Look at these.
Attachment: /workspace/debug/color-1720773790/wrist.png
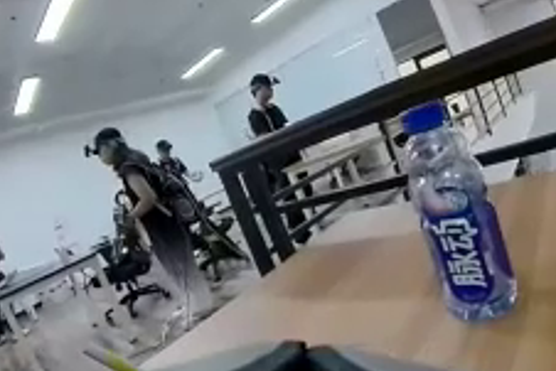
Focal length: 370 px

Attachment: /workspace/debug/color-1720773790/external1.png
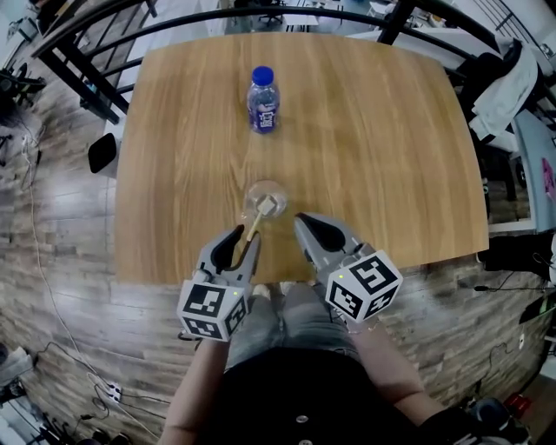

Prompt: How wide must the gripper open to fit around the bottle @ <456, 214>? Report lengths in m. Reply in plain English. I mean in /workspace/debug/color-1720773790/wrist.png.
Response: 0.064 metres wide.

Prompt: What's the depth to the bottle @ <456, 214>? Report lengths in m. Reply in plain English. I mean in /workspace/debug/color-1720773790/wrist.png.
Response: About 0.298 metres from the camera.

